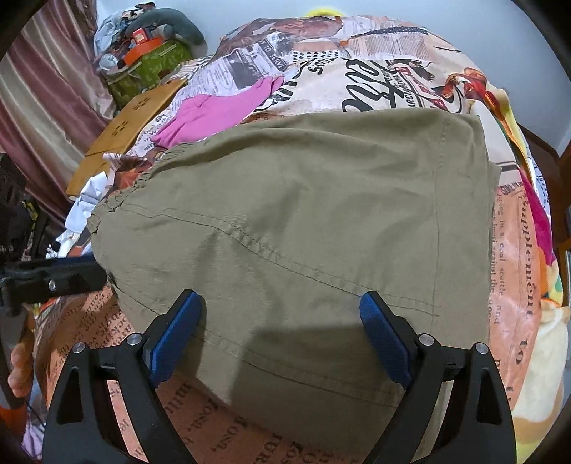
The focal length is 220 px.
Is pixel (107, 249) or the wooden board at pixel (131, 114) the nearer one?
pixel (107, 249)
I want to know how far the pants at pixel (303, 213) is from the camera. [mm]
145
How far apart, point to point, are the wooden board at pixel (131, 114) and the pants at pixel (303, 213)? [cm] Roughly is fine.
81
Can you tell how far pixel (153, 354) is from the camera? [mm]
62
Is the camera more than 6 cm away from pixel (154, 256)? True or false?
True
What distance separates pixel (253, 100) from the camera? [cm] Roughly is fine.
31
